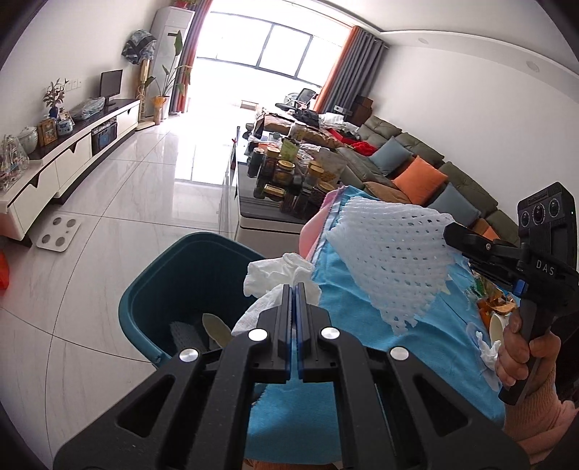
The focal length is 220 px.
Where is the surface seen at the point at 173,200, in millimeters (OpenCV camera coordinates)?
(-798, -211, 1339)

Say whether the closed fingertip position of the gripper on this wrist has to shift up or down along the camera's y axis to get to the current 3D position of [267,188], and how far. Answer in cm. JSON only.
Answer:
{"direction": "up", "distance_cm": 23.2}

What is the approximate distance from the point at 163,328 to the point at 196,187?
146.3cm

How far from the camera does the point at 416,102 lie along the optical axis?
84.04 inches

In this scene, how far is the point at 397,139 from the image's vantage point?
2165 millimetres

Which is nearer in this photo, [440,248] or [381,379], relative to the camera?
[381,379]

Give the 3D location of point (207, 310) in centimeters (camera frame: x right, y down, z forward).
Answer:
(-14.7, 13.6, 35.1)

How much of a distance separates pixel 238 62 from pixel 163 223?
13.287 ft

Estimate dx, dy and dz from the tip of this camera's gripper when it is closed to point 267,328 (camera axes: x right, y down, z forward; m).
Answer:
(-0.010, 0.005, -0.045)

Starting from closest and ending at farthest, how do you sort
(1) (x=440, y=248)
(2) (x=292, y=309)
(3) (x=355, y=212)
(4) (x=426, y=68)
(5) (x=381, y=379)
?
(5) (x=381, y=379), (2) (x=292, y=309), (1) (x=440, y=248), (3) (x=355, y=212), (4) (x=426, y=68)

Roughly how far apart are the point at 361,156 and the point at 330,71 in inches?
72.08

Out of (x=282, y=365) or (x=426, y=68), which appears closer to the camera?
(x=282, y=365)

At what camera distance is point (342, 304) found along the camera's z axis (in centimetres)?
22.1

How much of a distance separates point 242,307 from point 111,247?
0.999 m

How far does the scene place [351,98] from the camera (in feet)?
9.984

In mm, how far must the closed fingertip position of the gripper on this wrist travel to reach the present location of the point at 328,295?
108

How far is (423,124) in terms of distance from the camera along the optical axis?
2058 mm

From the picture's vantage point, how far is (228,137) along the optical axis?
2.521 m

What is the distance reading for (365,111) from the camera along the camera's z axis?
2.919 metres

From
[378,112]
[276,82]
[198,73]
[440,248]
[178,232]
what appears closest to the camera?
[440,248]

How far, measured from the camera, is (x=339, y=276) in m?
0.253

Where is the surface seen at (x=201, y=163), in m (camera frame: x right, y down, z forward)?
(-0.821, -0.624, 1.841)

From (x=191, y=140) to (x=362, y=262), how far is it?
8.292 feet

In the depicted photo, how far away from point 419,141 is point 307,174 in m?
1.740

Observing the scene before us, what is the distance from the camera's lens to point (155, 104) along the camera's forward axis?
210.2 centimetres

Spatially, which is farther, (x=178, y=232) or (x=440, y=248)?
(x=178, y=232)

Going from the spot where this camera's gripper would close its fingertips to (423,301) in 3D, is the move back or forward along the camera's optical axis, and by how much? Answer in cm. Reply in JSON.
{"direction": "forward", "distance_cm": 2.5}
